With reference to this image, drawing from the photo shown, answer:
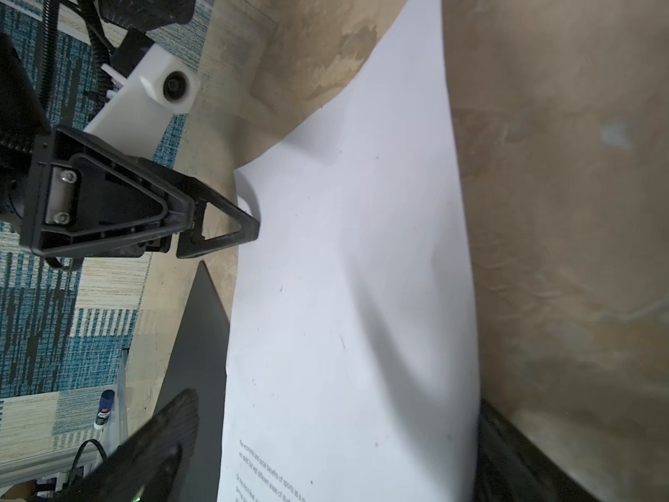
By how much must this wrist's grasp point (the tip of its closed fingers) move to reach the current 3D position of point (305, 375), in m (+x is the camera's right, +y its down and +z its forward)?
(-0.013, 0.015, 0.063)

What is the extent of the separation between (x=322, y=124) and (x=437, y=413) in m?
0.158

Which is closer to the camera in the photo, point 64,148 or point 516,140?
point 516,140

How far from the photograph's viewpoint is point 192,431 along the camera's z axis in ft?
0.299

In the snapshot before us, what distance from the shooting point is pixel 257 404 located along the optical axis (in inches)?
7.55

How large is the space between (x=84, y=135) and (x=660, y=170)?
9.37 inches

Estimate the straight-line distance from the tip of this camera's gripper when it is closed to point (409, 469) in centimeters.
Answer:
4.7

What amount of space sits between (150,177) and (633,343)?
0.212 meters

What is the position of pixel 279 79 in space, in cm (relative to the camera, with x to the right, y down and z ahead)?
(-4.7, -13.7, 23.7)

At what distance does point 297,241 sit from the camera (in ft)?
0.589

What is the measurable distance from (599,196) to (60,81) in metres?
0.663

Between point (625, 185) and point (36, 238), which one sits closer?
point (625, 185)

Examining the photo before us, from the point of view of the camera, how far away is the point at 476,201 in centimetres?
10.6

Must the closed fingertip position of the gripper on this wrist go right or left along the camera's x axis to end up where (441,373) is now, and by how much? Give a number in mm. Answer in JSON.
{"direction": "right", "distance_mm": 44}

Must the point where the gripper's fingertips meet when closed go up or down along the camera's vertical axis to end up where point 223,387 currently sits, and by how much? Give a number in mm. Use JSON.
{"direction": "down", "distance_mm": 56}

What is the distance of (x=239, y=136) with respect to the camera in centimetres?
28.8

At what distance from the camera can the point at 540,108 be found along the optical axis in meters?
0.095

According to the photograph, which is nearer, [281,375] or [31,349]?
[281,375]

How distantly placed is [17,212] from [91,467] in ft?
2.237

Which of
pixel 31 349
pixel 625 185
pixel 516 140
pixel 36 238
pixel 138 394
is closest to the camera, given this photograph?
pixel 625 185

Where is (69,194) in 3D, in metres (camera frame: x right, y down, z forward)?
(-0.157, -0.031, 0.162)

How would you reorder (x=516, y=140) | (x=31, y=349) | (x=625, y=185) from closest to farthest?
(x=625, y=185), (x=516, y=140), (x=31, y=349)

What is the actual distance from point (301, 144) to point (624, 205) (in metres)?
0.166

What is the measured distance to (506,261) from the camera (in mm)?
97

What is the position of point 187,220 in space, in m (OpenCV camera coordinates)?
(-0.087, -0.017, 0.163)

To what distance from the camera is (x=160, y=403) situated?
1.234ft

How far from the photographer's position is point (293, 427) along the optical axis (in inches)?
6.33
